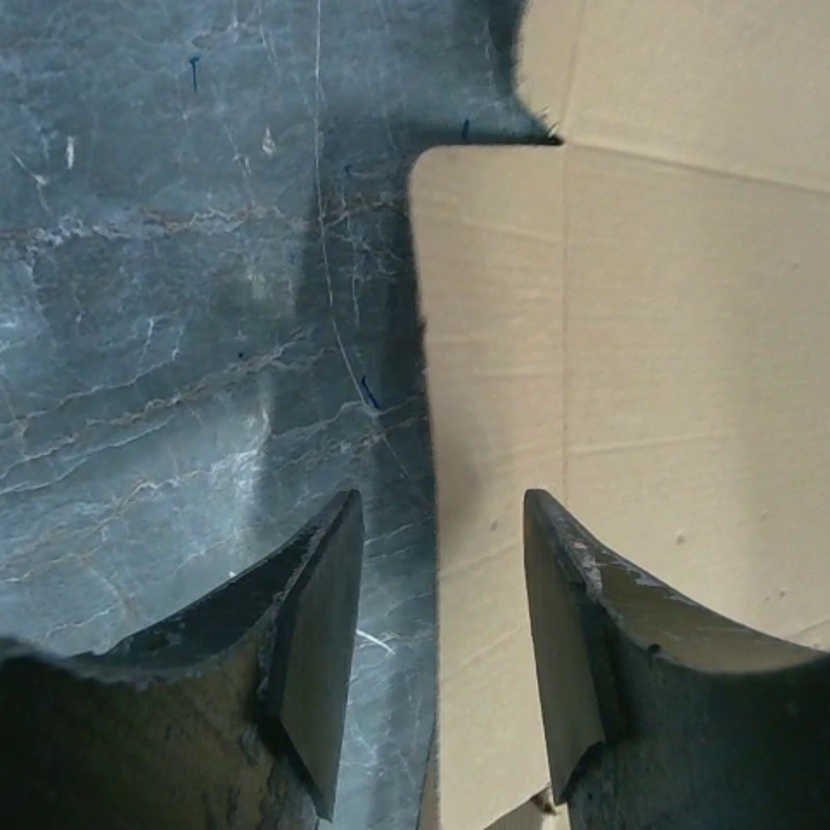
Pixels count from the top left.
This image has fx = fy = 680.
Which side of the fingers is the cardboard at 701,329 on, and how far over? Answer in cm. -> right by 8.9 centimetres
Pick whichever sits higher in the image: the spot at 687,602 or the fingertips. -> the fingertips
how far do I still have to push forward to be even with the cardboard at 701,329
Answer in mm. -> roughly 84 millimetres
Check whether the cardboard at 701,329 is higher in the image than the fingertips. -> yes
